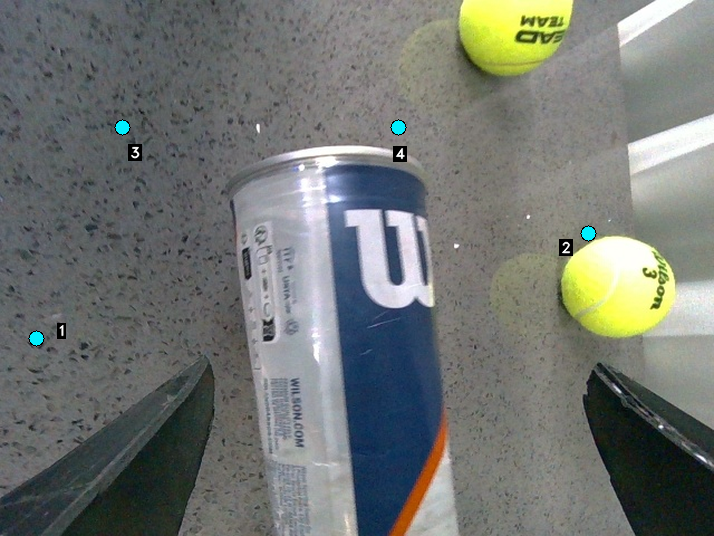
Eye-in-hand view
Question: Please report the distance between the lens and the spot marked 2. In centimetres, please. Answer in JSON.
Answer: {"estimate_cm": 36.0}

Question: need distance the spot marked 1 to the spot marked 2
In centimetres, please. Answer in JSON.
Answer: {"estimate_cm": 36.8}

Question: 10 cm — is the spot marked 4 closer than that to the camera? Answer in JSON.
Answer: {"estimate": false}

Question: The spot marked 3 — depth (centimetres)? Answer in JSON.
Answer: {"estimate_cm": 17.3}

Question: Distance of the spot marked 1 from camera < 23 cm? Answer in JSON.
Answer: {"estimate": true}

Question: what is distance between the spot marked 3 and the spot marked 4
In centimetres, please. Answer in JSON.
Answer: {"estimate_cm": 14.6}

